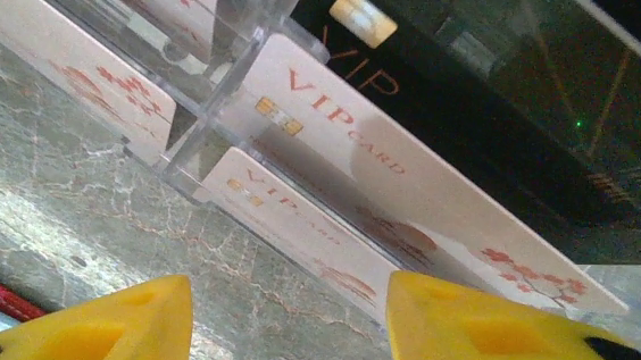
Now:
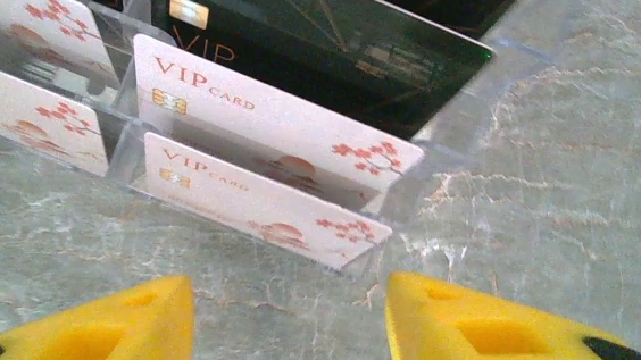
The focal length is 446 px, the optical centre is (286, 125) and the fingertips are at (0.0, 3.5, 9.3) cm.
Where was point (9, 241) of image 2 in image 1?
[59, 190]
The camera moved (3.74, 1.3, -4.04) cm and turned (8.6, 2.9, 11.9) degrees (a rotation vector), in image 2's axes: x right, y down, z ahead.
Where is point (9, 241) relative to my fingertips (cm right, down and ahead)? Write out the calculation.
Same point in image 1: (59, 190)
Lens distortion: small
With the camera's turn undone = (59, 190) rotated by (-8.6, -2.9, -11.9) degrees = (46, 315)
Parallax in y = 315 - 241 = 74 px
Pixels from centre = 315 - 125 = 190 px
Depth = (focal length * move down - pixels from centre * move ahead) / parallax = (446 * 1.3 - 190 * (-4.04)) / 74 = (579.8 - (-767.6)) / 74 = 1347.4 / 74 = 18.2 cm
Right of the camera = (x - centre x) * depth / focal length = (9 - 286) * 18.2 / 446 = -11.3 cm
Down from the camera = (y - centre y) * depth / focal length = (241 - 125) * 18.2 / 446 = 4.7 cm
From the fingertips = (right, down, depth) - fingertips = (-11.3, 4.7, 18.2) - (0.0, 3.5, 9.3) = (-11.3, 1.2, 8.9) cm
Is that point where the fingertips would close? no
